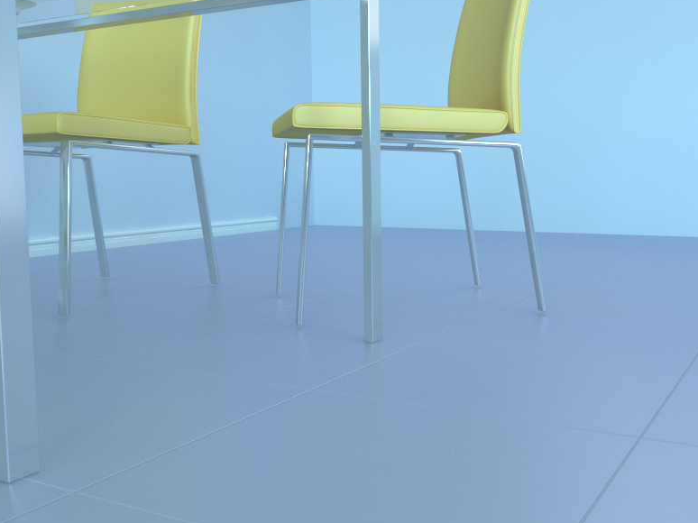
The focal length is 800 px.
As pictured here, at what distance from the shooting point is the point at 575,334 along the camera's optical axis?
50.2 inches

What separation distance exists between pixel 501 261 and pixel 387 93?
167 centimetres

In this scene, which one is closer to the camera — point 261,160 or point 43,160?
point 43,160

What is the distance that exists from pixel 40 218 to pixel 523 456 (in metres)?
2.32

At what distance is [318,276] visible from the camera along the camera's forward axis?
80.8 inches

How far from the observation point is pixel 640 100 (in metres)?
3.12

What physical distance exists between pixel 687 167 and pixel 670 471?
2.63 metres

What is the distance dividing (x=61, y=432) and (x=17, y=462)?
0.13 metres

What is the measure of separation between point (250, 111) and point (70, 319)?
2254mm

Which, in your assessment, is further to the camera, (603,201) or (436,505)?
(603,201)

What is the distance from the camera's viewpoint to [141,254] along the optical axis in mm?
2688

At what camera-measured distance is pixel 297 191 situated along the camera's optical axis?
395 centimetres

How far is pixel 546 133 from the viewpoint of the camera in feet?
11.0

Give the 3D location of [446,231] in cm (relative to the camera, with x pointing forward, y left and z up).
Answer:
(353, -43, 13)

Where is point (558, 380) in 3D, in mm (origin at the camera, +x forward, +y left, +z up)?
(999, -264, -149)

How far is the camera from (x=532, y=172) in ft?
11.2

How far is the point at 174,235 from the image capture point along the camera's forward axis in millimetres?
3219

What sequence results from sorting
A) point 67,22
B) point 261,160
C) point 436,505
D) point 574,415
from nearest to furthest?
point 436,505, point 574,415, point 67,22, point 261,160

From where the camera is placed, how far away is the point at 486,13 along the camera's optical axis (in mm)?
1588

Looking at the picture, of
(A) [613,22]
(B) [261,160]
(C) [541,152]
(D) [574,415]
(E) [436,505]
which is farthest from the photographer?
(B) [261,160]

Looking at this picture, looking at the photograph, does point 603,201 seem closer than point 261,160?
Yes

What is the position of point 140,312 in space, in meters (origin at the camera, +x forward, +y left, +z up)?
(1.56, 0.40, -0.10)

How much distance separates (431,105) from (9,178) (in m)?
3.10
